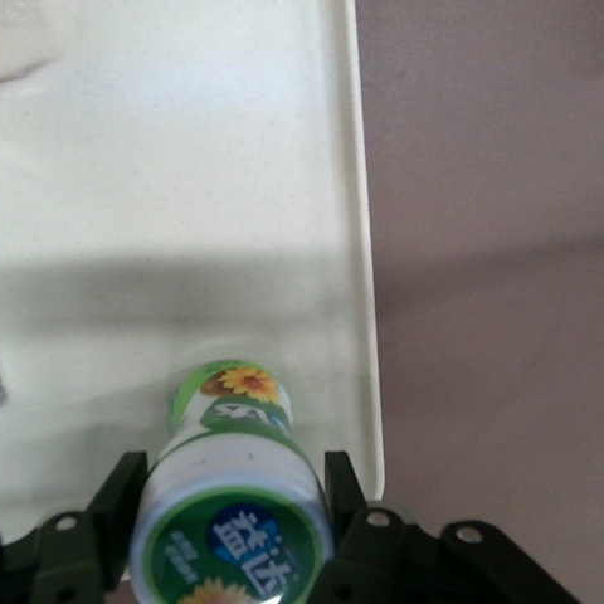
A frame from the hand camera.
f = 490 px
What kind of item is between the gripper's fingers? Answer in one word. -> Bottle
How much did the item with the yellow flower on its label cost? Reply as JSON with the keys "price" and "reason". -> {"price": null, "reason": "The photo doesn't show what it cost, so I can't tell."}
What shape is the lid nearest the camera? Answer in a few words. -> Round, like a disc
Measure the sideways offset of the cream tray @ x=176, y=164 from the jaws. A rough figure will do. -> Left 25 millimeters.
